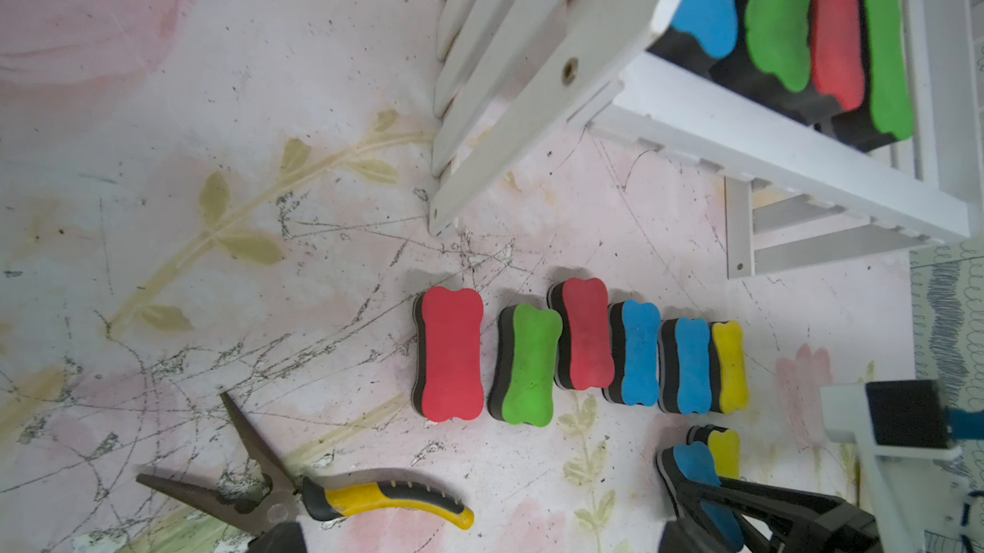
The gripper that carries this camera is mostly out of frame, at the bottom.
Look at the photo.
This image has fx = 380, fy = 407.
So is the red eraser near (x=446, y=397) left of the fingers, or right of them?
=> Left.
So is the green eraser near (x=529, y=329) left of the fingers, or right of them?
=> Right.
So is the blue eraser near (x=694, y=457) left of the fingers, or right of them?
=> Right.
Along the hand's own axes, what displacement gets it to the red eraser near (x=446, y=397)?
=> Left 0.020 m / down 0.040 m / forward 0.112 m.
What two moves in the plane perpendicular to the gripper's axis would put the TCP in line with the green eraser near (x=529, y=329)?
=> Right 0.030 m / down 0.020 m.
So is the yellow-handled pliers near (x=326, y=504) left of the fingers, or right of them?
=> Left.
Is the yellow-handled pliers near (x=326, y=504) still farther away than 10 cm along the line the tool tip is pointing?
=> Nope.
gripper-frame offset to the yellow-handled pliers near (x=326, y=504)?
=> Left 0.078 m / down 0.071 m / forward 0.070 m.
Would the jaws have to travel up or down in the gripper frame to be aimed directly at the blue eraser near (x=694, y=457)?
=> Down.
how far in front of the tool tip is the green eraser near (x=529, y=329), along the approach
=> 0.151 m.
